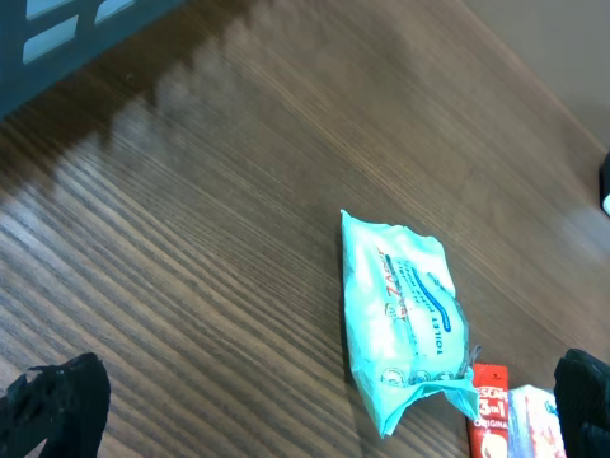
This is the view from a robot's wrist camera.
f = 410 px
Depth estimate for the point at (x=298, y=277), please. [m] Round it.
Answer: 0.23 metres
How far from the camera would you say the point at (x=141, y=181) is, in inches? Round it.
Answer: 8 inches
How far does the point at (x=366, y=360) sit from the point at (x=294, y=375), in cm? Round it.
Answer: 4 centimetres
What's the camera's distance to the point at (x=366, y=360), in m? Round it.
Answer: 0.20 metres
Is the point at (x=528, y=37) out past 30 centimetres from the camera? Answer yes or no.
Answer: yes
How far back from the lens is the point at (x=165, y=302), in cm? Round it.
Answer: 19 centimetres
